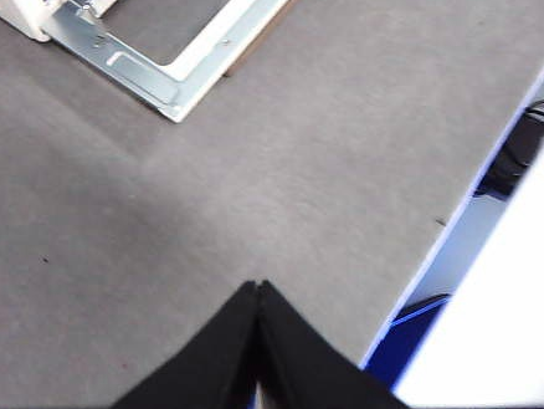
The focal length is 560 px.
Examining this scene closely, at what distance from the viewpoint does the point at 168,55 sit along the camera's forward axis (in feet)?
1.75

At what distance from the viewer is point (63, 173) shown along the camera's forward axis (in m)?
0.49

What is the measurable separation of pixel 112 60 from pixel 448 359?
36.5cm

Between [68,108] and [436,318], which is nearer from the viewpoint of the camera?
[436,318]

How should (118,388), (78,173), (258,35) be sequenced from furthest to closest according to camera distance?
(258,35) → (78,173) → (118,388)

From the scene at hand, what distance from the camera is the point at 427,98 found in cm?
51.5

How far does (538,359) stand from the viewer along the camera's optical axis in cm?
43.1

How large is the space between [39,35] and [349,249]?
0.34 metres

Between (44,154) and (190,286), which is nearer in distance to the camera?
(190,286)

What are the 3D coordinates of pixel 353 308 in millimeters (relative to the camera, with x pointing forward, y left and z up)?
(451, -64, -82)

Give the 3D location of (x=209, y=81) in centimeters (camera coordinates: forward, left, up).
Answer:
(46.9, 5.3, 10.4)

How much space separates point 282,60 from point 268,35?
3.2cm

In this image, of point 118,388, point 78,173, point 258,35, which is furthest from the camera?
point 258,35

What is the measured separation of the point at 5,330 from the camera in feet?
1.46

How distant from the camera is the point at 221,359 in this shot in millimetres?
93

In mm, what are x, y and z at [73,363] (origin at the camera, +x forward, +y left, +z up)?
(437, 153, -123)

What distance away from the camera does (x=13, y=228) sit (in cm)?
47.4

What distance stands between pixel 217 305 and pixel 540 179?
28.9cm

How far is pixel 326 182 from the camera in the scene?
48.8 cm

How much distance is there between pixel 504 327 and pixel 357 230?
0.13 meters

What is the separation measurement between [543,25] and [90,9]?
42.3cm

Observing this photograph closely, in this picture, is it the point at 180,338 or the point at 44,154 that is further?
the point at 44,154

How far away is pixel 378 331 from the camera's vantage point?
445 mm
